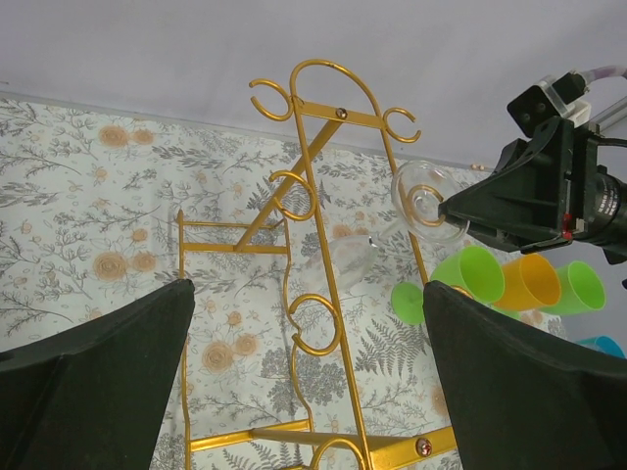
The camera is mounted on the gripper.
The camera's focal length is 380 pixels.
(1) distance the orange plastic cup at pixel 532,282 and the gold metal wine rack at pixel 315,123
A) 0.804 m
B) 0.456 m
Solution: B) 0.456 m
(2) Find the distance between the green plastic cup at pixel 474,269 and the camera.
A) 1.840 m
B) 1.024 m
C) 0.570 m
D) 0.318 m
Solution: C) 0.570 m
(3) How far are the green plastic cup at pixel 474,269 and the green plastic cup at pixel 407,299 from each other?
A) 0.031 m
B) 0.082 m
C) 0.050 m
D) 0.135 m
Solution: D) 0.135 m
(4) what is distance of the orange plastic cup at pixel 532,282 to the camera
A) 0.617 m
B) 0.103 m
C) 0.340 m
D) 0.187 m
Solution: A) 0.617 m
